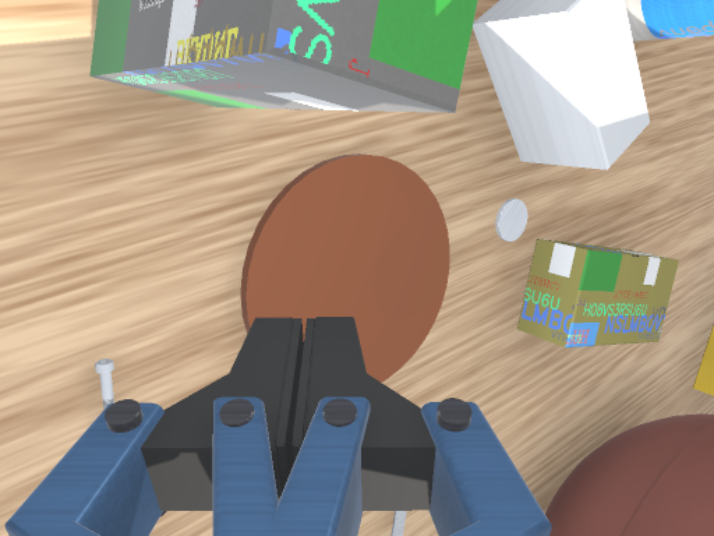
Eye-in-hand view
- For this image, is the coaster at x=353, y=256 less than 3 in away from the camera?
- No.
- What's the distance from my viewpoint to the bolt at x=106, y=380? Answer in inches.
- The bolt at x=106, y=380 sits about 6.3 in away.
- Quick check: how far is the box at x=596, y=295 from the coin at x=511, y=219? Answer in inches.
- Roughly 1.9 in.
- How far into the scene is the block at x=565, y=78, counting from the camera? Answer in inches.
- That's 7.9 in.
